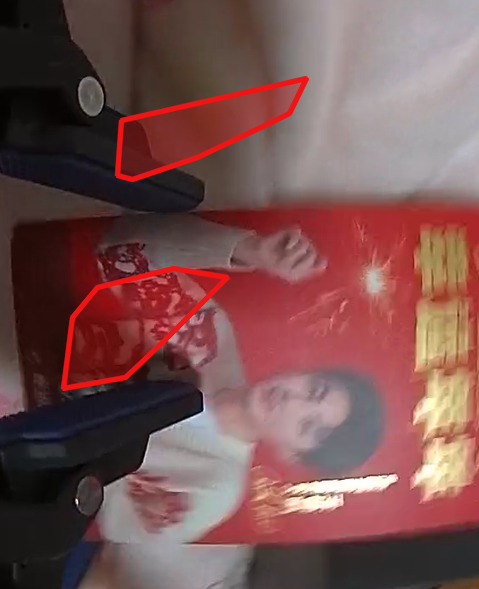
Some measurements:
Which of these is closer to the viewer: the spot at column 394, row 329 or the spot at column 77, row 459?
It's the spot at column 77, row 459.
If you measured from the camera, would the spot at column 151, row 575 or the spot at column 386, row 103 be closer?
That's the spot at column 386, row 103.
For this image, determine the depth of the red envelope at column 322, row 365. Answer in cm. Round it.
Approximately 12 centimeters.
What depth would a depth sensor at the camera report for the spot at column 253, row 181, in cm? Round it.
It's roughly 13 centimeters from the lens.
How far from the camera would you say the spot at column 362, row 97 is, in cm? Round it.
The depth is 12 centimeters.
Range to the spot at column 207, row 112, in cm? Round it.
The spot at column 207, row 112 sits about 12 centimeters away.
